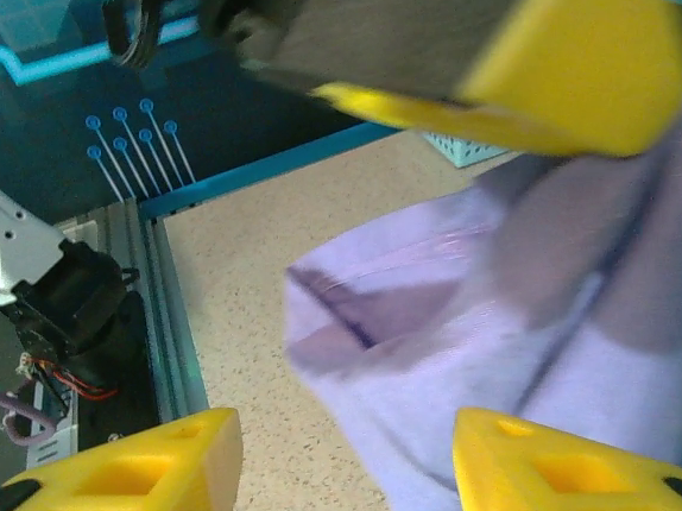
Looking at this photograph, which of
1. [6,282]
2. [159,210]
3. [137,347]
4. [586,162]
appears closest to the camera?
[586,162]

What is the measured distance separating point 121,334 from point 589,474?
43.8cm

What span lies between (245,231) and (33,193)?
31.3 centimetres

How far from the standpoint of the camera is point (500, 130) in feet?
0.274

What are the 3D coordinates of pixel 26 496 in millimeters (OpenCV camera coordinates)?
(-41, 32, 60)

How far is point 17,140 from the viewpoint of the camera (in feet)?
1.957

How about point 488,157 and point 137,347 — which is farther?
point 488,157

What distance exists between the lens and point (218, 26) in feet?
0.296

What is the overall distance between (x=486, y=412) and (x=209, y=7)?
0.305ft

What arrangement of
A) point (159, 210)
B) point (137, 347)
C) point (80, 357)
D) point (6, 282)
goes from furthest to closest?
point (159, 210), point (137, 347), point (80, 357), point (6, 282)

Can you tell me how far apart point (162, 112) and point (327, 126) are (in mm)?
257

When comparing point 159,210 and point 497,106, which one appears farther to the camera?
point 159,210

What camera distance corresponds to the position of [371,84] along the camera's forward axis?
7.6cm

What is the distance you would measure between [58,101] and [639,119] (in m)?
0.678

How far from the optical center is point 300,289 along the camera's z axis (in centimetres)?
21.6

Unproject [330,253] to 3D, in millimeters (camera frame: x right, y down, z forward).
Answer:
(-5, -1, 212)

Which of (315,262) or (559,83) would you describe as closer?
(559,83)

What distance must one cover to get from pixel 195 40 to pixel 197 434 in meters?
0.639

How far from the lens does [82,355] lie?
0.400 m

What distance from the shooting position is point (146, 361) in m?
0.466

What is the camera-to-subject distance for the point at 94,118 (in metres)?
0.617

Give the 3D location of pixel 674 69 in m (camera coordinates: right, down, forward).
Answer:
(0.054, -0.030, 0.074)

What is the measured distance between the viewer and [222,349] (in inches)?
18.61
